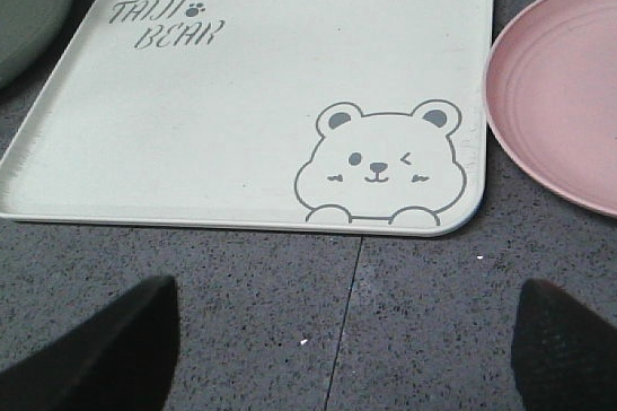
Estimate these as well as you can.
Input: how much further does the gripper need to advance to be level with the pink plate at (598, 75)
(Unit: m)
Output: Around 0.273 m forward.
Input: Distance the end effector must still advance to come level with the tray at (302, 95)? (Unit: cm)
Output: 32.3 cm forward.
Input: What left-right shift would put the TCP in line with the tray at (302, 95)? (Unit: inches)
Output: Around 1.3 in left.
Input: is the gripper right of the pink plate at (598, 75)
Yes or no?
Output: no
